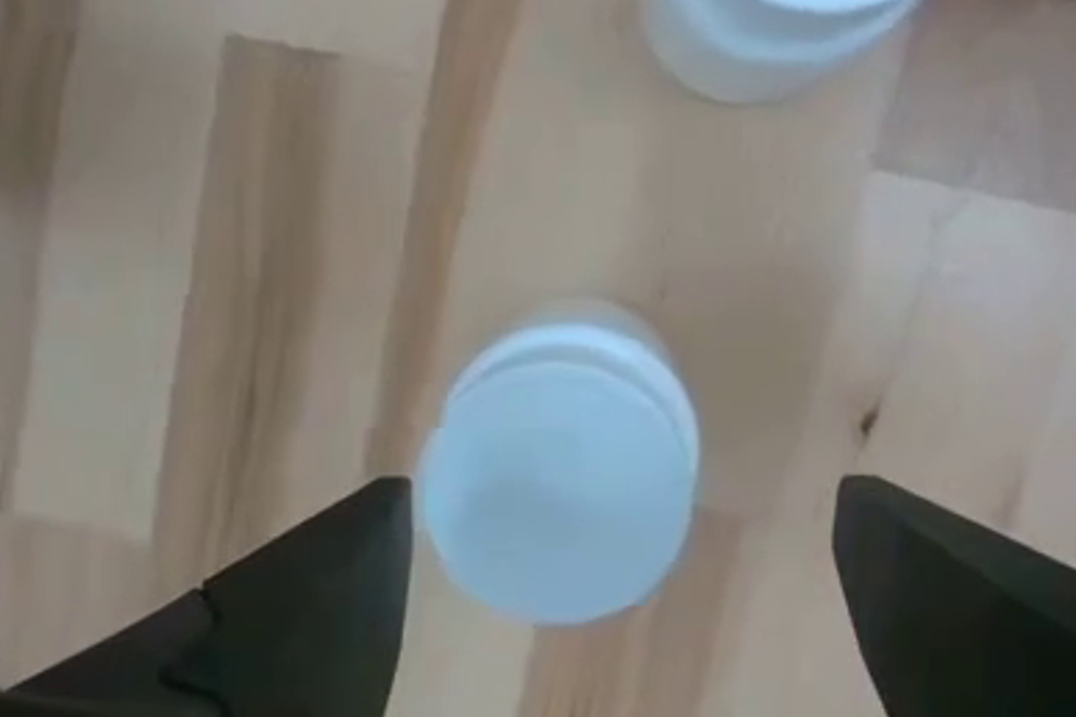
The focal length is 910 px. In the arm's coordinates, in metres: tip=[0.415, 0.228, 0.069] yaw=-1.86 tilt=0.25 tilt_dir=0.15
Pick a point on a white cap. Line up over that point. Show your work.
White cap: at (557, 462)
Where the gripper would land: (629, 494)
Gap right in the picture ≈ -0.009 m
Gap up in the picture ≈ 0.003 m
Picture right, in the arm's axes = (cos(yaw), sin(yaw)) = (cos(-1.86), sin(-1.86)) = (-0.285, -0.958)
Picture up, in the arm's axes = (-sin(yaw), cos(yaw)) = (0.958, -0.285)
Move = gap right * picture right + gap up * picture up = -0.009 * (-0.285, -0.958) + 0.003 * (0.958, -0.285) = (0.005, 0.008) m
New position = tip + move = (0.415, 0.228) + (0.005, 0.008) = (0.420, 0.236) m
Distance to move = sqrt(0.005^2 + 0.008^2) = 0.009 m
Lined up before the move (within 0.02 m)? 0.009 < 0.02, so yes
